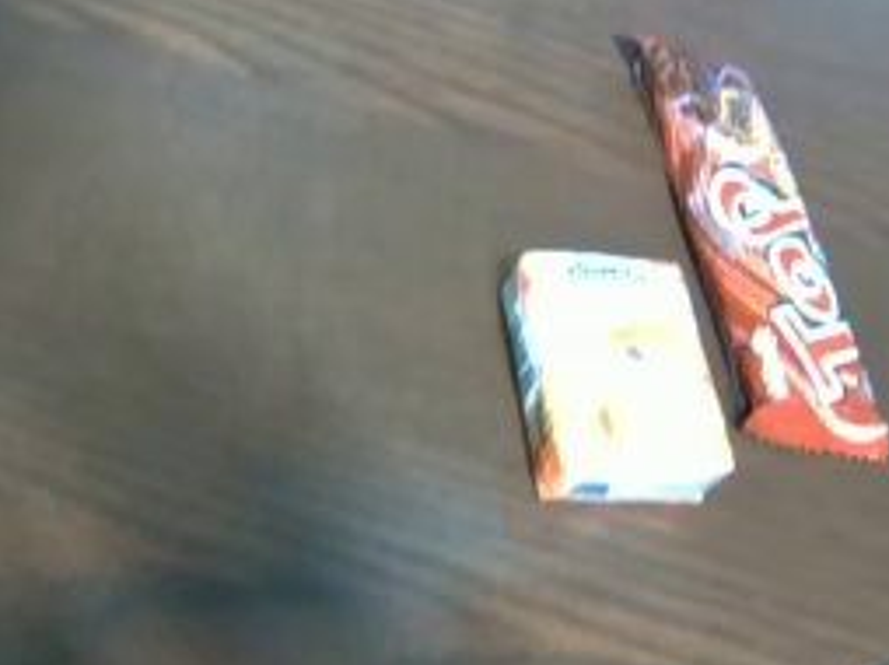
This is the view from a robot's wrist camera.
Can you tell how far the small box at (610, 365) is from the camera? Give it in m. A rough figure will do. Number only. 0.33
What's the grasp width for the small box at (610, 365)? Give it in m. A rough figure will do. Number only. 0.06
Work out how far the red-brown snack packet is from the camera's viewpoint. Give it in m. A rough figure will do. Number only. 0.36
